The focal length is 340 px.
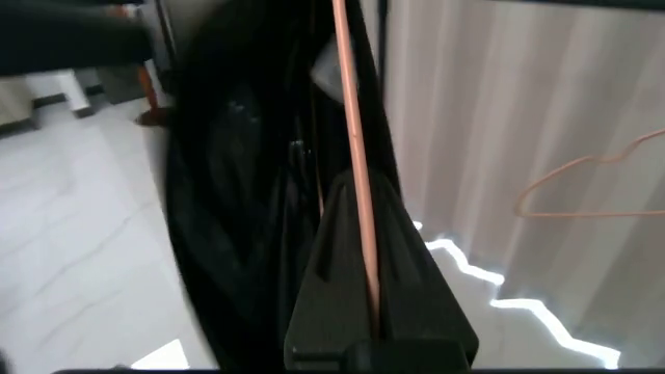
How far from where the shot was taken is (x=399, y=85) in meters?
1.337

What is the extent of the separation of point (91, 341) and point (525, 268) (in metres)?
1.633

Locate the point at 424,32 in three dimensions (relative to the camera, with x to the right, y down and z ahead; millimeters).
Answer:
(319, -522, 1127)

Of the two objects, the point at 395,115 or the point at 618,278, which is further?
the point at 395,115

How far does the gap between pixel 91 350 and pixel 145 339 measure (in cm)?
19.7

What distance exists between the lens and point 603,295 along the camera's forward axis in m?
0.986

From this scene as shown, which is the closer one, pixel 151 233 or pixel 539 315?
pixel 539 315

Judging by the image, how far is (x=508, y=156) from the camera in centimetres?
106.9

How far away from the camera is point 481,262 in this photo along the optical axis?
4.428 feet

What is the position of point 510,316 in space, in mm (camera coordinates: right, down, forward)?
(667, 476, 1226)

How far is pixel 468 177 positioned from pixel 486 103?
0.305 m

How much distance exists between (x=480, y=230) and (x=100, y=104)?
3.572m

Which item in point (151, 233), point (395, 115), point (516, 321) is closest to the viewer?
point (516, 321)

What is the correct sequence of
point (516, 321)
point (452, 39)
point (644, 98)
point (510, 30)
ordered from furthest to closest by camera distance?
point (516, 321) → point (452, 39) → point (510, 30) → point (644, 98)

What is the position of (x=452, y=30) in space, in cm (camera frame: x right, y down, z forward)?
(38.2, -48.9, 104.1)

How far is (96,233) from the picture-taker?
1.773m

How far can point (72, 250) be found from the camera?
1.683m

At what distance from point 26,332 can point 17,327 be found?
2.26 inches

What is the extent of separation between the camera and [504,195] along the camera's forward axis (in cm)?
114.5

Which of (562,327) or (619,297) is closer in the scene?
(619,297)

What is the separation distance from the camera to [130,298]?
1.420 metres

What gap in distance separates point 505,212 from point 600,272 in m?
0.315

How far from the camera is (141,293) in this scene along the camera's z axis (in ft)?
4.727
